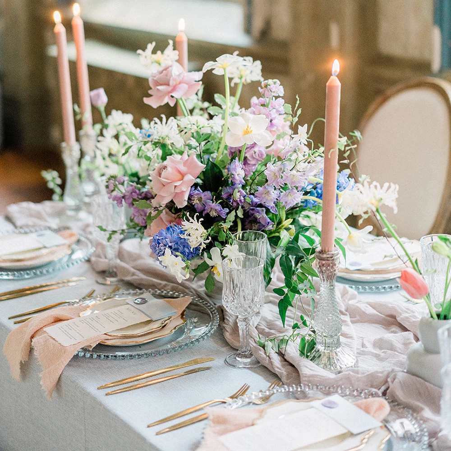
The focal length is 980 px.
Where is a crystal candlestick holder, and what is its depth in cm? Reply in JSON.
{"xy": [329, 318], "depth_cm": 136.8}
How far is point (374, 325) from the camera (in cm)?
152.5
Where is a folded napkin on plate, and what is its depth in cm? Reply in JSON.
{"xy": [50, 346], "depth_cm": 143.5}
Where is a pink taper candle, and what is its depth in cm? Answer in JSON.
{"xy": [330, 161], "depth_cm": 131.7}
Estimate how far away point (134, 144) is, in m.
1.670
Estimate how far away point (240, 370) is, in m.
1.407
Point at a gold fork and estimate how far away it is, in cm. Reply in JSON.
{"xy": [206, 415], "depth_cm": 127.9}
